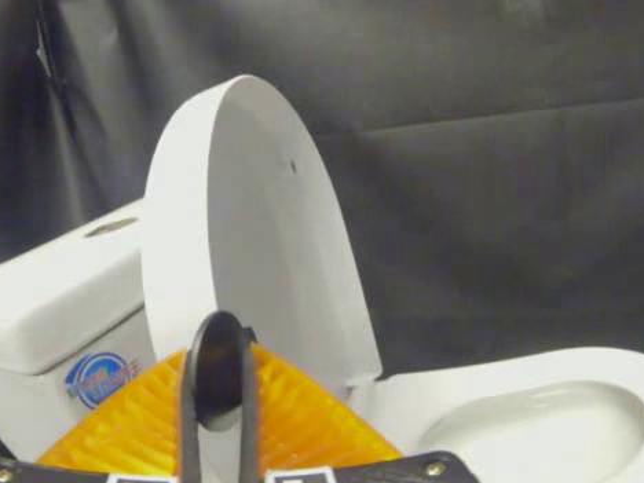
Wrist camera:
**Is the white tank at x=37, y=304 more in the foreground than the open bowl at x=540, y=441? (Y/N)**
Y

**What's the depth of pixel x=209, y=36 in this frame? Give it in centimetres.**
64.7 centimeters

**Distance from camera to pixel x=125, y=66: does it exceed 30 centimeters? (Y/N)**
Y

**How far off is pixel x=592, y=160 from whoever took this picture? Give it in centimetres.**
61.1 centimeters

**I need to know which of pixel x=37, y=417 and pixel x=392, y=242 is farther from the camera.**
Pixel x=392, y=242

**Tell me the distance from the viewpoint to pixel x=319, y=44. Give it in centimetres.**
62.5 centimeters

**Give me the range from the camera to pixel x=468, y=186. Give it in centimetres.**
67.3 centimeters

